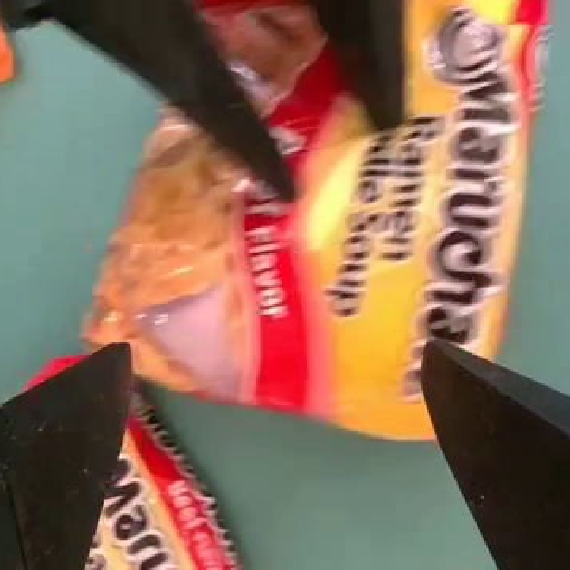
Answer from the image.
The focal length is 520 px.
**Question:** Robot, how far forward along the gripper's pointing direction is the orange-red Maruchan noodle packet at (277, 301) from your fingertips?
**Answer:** approximately 29 millimetres

